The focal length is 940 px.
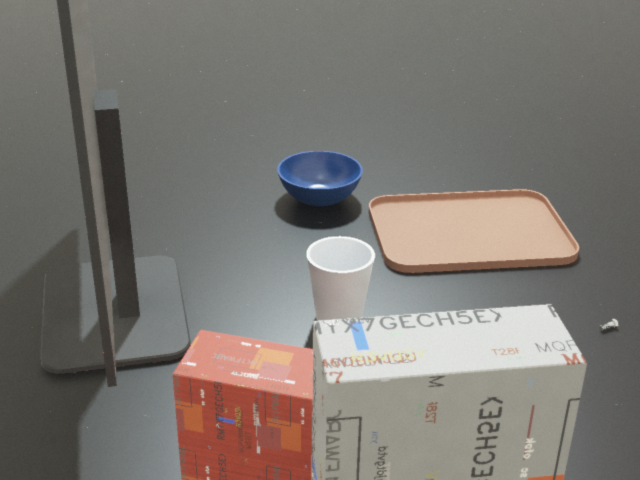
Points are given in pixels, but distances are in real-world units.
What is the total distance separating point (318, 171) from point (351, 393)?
0.93 m

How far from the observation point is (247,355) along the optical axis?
739 mm

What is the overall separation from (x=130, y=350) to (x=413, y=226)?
0.47 m

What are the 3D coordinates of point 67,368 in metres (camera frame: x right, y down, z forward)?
(-0.282, 0.144, 1.047)

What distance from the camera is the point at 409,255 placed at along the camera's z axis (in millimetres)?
1272

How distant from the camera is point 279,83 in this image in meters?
1.81

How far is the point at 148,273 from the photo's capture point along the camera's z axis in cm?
121.2

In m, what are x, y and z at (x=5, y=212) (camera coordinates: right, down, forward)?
(-0.459, -0.040, 1.365)

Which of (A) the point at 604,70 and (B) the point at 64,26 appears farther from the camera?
(A) the point at 604,70

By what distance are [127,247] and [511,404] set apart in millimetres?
626

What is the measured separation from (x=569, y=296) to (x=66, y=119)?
36.90 inches

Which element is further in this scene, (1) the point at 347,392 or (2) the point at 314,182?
(2) the point at 314,182

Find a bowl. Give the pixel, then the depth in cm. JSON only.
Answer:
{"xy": [319, 176], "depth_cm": 144.8}

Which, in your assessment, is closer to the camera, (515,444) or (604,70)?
(515,444)

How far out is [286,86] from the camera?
1.80 m

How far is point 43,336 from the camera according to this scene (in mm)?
1094

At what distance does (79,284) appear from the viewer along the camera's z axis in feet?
3.90

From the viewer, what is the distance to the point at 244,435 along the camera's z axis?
731 mm

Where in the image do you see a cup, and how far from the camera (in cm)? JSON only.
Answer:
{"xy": [339, 285], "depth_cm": 108.4}
